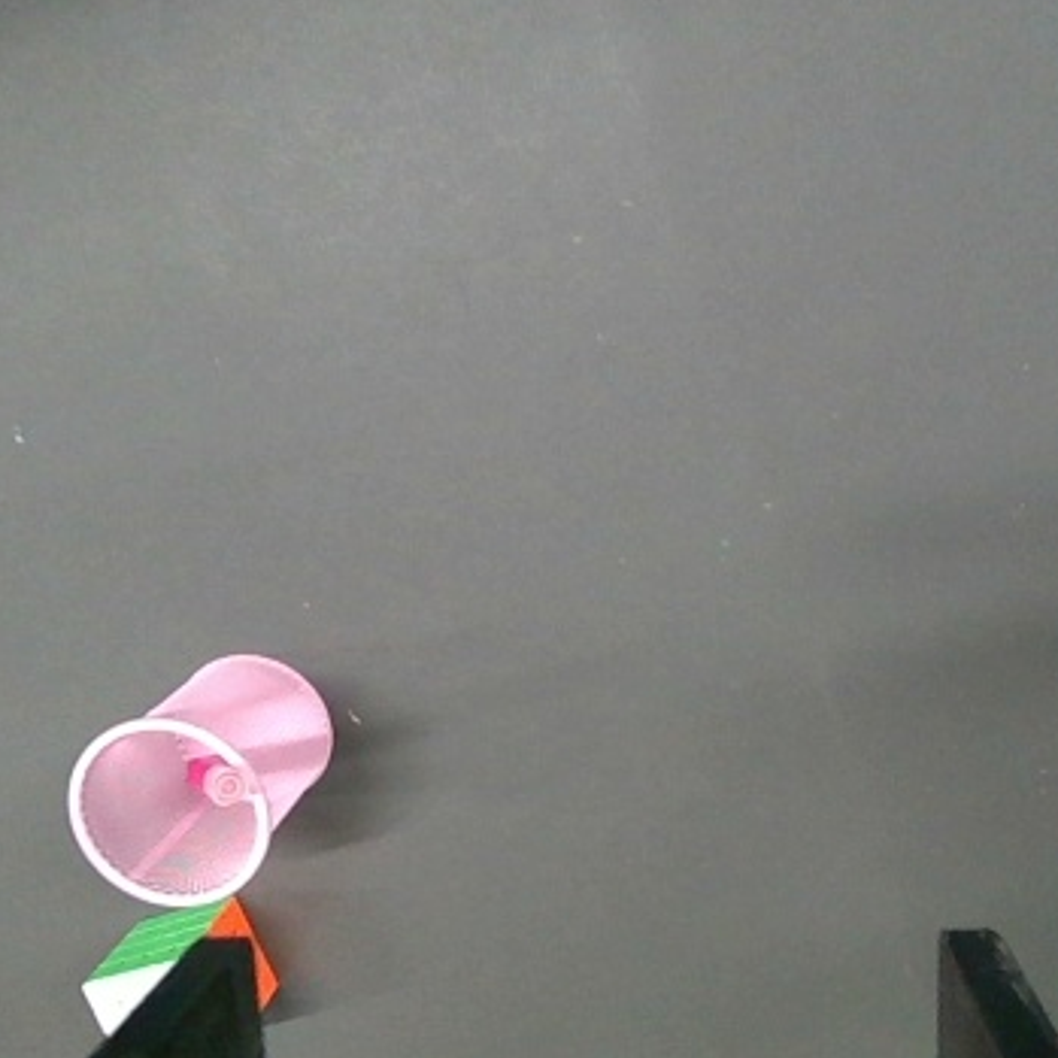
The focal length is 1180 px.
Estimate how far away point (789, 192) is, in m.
0.52
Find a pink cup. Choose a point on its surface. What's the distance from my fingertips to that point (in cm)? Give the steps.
Where the fingertips would meet: at (602, 1008), depth ≈ 16.4 cm
Pink cup: at (177, 795), depth ≈ 56.4 cm
Ahead = object depth − fingertip depth = 56.4 − 16.4 = 40.0 cm
Right of the fingertips ≈ -23.0 cm
Down from the fingertips ≈ 4.9 cm
Distance = √(ahead² + right² + down²) = √(40.0² + (-23.0)² + 4.9²) = 46.4 cm
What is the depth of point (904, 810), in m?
0.59
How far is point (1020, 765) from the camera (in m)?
0.58
